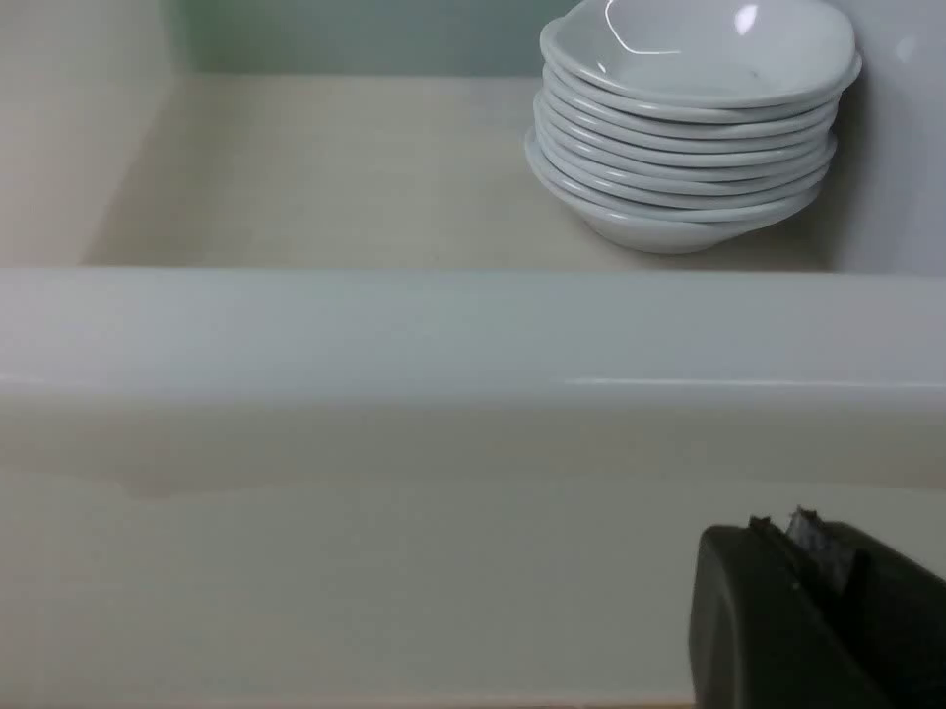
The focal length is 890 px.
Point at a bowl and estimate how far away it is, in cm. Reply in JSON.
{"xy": [699, 52], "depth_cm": 42.5}
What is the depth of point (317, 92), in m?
0.570
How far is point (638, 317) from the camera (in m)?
0.137
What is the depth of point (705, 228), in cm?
38.6
